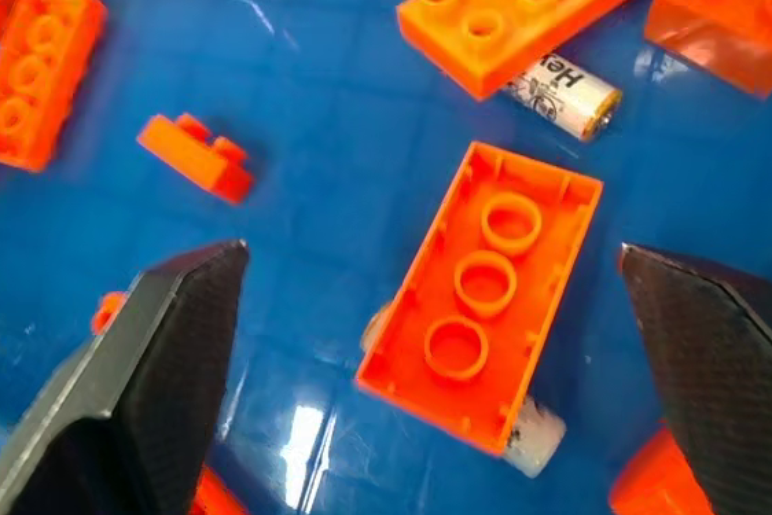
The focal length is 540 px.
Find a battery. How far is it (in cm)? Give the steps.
Pixel: (561, 91)
Endpoints: (526, 70), (609, 121)
Apparent span = √((609 − 526)² + (121 − 70)²) = 97 px
True span ≈ 2.4 cm
Depth = focal length × true span / apparent span = 540 × 2.4 / 97 = 13.4 cm
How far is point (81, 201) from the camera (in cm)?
18.3
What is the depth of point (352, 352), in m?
0.142
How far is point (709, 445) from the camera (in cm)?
7.5
